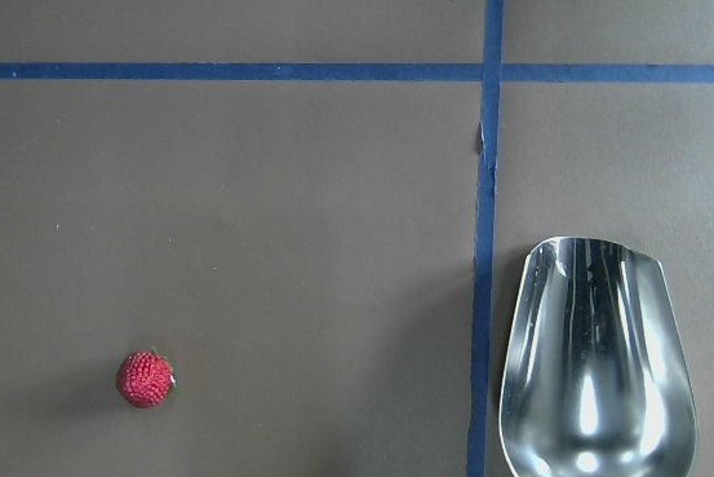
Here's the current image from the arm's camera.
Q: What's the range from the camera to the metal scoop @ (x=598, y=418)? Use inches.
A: 12.4 inches, roughly.
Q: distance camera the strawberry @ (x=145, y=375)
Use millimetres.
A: Close to 338 millimetres.
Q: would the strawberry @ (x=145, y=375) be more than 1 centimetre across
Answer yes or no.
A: Yes.
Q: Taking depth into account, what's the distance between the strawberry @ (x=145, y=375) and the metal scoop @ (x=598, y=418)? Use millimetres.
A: That's roughly 247 millimetres.
